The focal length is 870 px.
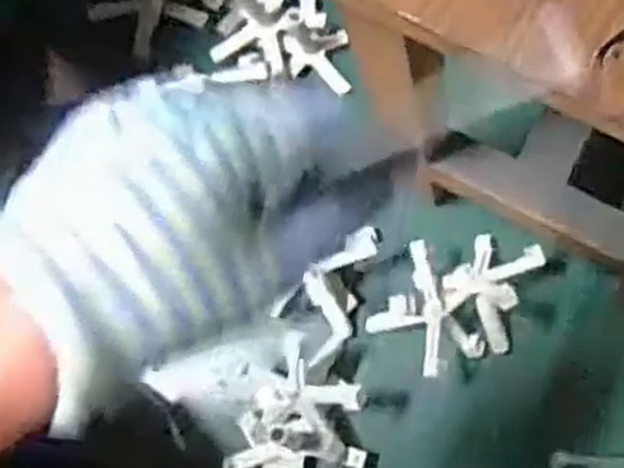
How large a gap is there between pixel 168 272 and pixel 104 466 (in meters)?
0.432

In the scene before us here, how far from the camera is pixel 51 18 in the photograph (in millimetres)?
806

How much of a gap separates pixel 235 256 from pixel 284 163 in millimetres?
30

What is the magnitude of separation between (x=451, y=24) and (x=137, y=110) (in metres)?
0.160

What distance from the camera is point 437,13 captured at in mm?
371

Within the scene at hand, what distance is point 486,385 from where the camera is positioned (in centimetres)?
73.1

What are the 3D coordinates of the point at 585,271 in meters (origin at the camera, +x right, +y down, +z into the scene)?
(0.235, 0.032, 0.728)

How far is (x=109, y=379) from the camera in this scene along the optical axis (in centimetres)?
26.0

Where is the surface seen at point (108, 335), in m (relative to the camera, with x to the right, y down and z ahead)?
(-0.051, 0.025, 0.256)

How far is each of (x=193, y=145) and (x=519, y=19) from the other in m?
0.176

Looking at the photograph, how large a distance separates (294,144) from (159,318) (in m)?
0.060

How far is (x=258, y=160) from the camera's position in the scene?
10.15 inches

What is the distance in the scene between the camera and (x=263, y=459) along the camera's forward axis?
74.4 centimetres

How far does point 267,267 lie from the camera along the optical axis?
27.7 centimetres

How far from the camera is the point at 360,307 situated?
2.486ft

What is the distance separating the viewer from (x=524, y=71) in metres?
0.358

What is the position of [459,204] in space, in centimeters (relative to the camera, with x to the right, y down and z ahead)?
(13.1, -2.7, 75.9)
